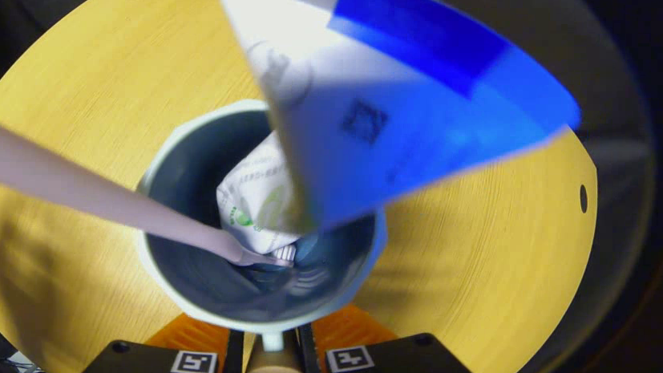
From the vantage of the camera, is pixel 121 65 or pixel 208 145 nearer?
pixel 208 145

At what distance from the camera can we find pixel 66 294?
13.9cm

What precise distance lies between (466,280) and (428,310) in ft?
0.18

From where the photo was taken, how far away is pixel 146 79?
0.683 ft

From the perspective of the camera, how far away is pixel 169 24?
229 mm

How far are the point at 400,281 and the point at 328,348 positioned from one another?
16.7 centimetres

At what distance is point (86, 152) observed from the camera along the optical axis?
175mm

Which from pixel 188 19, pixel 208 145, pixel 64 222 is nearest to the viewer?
pixel 208 145

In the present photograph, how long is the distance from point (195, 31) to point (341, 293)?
1.129 feet

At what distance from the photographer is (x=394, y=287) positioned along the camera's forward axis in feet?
0.72

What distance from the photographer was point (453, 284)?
235mm

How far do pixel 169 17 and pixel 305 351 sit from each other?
0.42 m

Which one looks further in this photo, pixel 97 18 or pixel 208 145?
pixel 97 18

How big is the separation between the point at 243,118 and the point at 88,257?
0.24m

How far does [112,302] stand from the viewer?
0.517 feet

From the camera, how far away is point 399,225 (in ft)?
0.77

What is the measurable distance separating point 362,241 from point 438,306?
0.21m

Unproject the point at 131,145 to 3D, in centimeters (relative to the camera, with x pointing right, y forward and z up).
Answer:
(-19.1, 19.1, 4.4)

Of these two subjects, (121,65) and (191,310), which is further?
(121,65)

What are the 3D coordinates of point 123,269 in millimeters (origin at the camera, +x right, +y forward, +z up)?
(-182, 167, -93)

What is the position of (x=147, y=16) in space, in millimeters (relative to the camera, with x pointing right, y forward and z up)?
(-249, 225, 290)

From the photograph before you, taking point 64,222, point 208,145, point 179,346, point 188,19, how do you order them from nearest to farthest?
point 179,346, point 208,145, point 64,222, point 188,19

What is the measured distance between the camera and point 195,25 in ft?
0.77
